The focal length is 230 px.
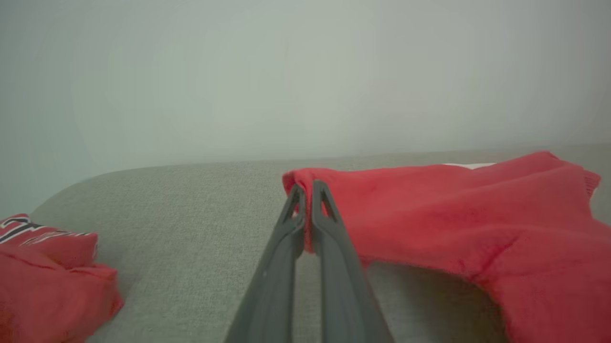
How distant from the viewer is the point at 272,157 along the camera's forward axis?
0.485 metres

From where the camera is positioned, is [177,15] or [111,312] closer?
[111,312]

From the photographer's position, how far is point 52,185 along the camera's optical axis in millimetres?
485

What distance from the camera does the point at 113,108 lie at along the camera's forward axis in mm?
407

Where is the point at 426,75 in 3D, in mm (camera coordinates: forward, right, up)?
(412, 219, 192)

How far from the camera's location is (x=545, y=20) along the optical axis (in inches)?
14.45

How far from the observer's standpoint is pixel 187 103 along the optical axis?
413 mm

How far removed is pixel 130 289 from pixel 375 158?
0.326 meters

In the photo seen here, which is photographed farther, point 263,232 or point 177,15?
point 177,15

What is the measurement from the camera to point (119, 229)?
0.740 feet

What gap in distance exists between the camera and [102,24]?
33.4cm

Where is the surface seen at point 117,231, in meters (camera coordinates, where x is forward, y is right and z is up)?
(0.223, -0.188, -0.050)

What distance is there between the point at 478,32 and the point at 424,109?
0.484 ft

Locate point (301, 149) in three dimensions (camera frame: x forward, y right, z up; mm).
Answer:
(480, -8, 67)

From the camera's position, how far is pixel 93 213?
252mm

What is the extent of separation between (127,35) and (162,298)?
40.5 cm

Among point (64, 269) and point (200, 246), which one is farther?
point (200, 246)

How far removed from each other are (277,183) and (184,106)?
272mm

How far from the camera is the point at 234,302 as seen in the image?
161 millimetres

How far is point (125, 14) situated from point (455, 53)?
21.28 inches

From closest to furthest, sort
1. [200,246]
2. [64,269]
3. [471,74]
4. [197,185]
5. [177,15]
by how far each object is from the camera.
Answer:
[64,269]
[200,246]
[197,185]
[177,15]
[471,74]

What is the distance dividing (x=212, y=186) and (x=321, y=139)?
0.846ft

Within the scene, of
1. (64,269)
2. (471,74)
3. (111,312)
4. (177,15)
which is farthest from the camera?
(471,74)
